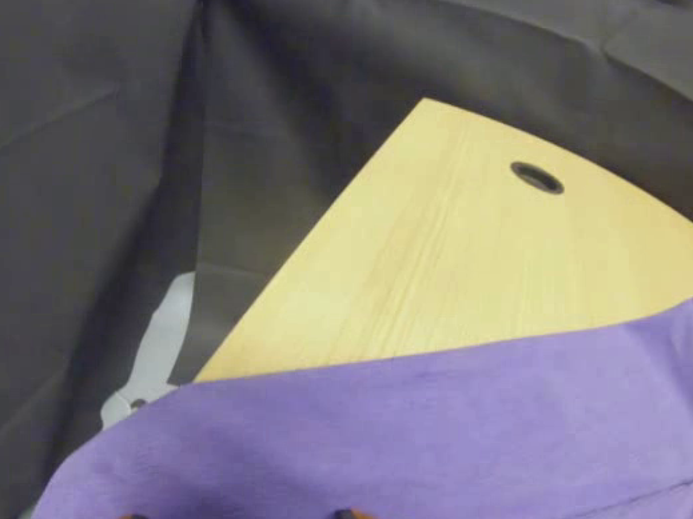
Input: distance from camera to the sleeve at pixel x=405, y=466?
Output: 157 mm.
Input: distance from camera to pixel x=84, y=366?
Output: 621 mm.
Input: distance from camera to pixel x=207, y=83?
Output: 717 mm.
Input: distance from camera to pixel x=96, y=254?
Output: 599 mm.
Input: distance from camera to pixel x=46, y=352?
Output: 529 mm.
